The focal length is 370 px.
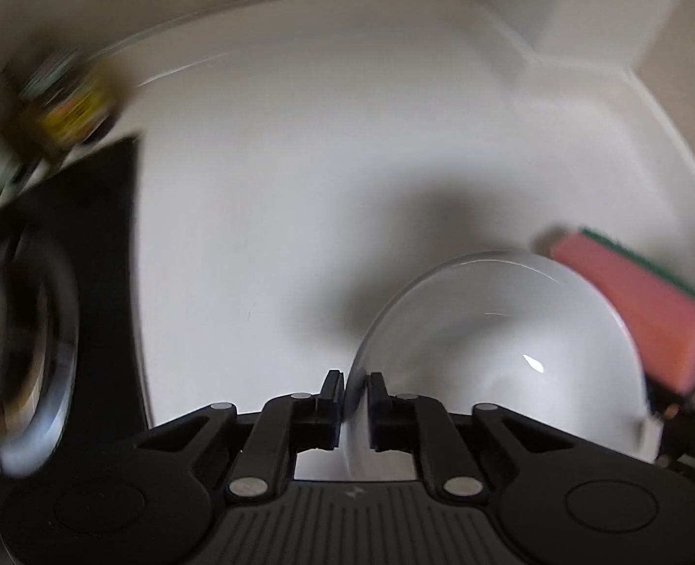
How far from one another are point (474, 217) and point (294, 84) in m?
0.258

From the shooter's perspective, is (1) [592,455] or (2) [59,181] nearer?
(1) [592,455]

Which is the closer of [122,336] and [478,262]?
[478,262]

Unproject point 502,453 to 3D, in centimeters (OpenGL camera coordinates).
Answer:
(3.4, -3.8, -6.9)

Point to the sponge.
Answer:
(646, 313)

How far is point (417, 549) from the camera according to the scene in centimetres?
4.4

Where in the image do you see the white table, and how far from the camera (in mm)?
(284, 196), 340 mm

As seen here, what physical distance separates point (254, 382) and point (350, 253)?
0.137 metres

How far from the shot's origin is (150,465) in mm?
61

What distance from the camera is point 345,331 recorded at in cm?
29.4

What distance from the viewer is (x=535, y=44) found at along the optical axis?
24.0cm

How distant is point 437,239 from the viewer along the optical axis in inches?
12.63

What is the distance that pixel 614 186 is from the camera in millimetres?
333

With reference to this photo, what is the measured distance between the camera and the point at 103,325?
0.943 feet

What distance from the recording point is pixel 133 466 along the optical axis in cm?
6.0

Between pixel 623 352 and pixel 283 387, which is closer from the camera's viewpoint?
pixel 623 352

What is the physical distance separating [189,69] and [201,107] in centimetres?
5.3

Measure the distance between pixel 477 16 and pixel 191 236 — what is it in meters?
0.372

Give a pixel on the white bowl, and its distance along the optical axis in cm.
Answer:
[504,357], 17.6 cm

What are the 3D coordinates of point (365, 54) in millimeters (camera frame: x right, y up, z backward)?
(20, 275, -379)
